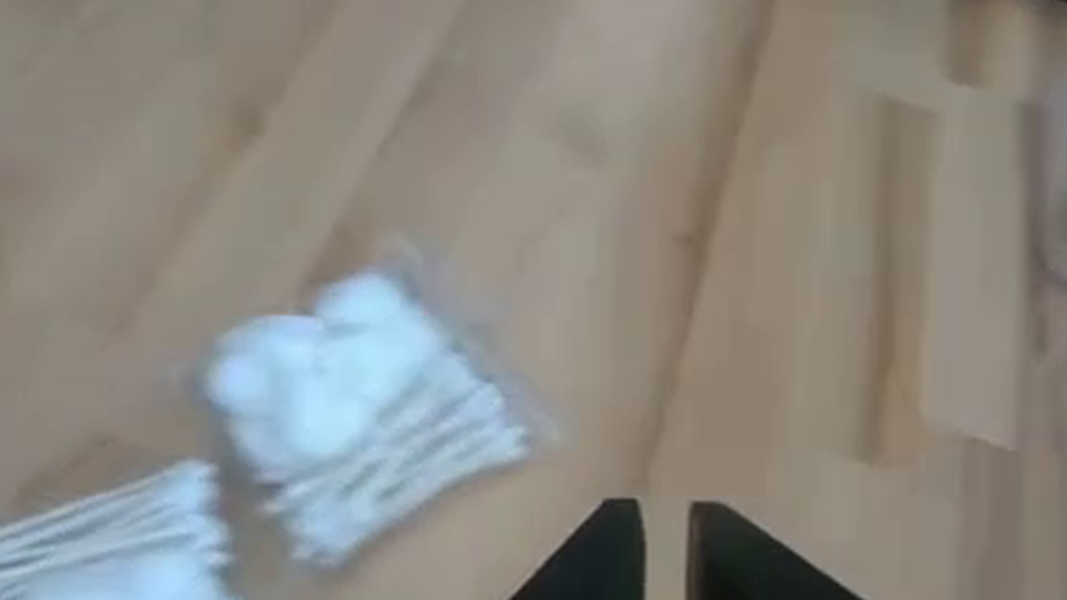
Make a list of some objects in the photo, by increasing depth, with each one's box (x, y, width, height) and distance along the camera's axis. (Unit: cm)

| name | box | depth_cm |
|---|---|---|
| white cotton ball | [225, 417, 82, 65] | 27.4 |
| white cotton ball | [282, 380, 92, 82] | 27.8 |
| white cotton ball | [206, 352, 73, 65] | 27.8 |
| clear plastic bag | [206, 245, 351, 321] | 28.3 |
| white cotton ball | [217, 313, 107, 45] | 28.7 |
| white cotton ball | [315, 270, 96, 57] | 30.4 |

